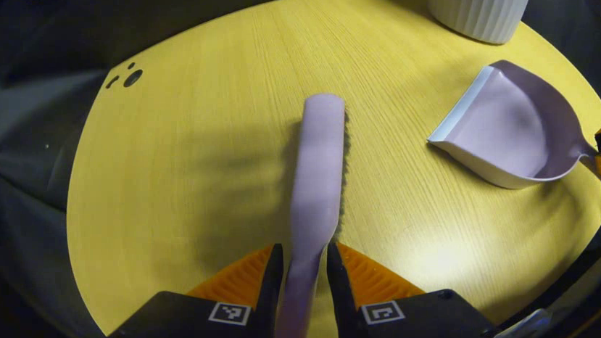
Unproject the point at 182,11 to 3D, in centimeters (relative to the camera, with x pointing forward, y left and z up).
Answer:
(29.7, 22.7, 32.8)

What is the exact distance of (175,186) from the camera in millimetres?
233

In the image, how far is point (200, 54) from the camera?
31.7 cm

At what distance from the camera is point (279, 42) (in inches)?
11.48

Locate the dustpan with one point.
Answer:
[509,128]

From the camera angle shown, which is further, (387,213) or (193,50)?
(193,50)

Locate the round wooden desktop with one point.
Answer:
(183,167)

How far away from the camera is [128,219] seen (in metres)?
0.228

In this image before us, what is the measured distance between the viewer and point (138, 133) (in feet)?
0.901

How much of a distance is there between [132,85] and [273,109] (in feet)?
1.027

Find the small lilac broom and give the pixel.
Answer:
(318, 167)

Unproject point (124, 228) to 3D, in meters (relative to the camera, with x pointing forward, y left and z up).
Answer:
(0.225, 0.222, -0.094)

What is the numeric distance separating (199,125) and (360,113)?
0.188 metres

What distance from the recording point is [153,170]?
24.7 centimetres

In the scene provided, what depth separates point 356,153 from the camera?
213 mm

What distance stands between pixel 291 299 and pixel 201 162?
183 mm

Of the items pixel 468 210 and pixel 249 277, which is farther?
pixel 468 210

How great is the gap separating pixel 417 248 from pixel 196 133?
0.887 ft

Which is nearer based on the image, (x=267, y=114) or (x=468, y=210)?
(x=468, y=210)

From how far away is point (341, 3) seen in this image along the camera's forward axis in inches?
12.34
